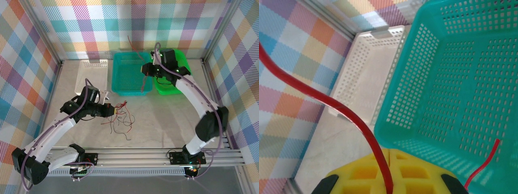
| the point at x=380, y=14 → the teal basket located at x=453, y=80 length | 37.8 cm |
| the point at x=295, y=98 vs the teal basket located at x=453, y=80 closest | The teal basket located at x=453, y=80 |
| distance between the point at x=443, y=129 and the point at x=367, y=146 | 23.4 cm |
